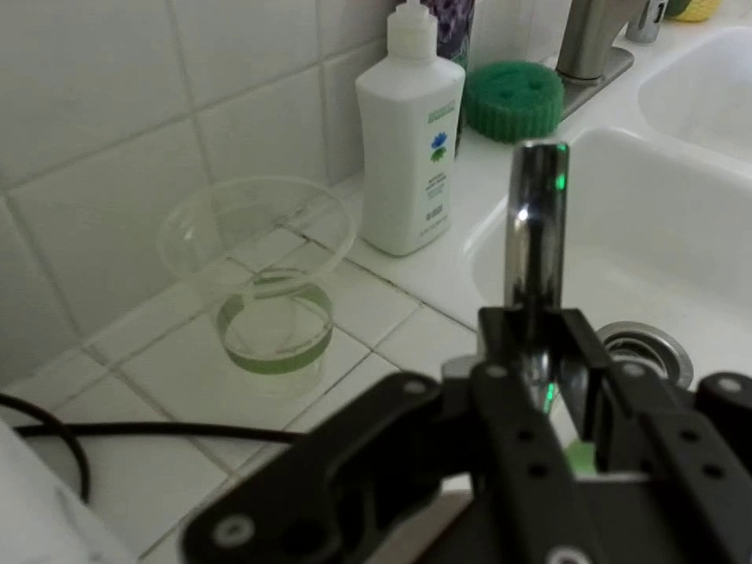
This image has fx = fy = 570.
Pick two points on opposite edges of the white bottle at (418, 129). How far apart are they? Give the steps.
Physical size ~ 6.7 cm
Edge pixels: (362, 123), (456, 133)
Apparent size = sqrt((456 - 362)**2 + (133 - 123)**2) = 95 px
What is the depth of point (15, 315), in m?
0.32
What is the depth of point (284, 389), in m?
0.33
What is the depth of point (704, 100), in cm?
93.6
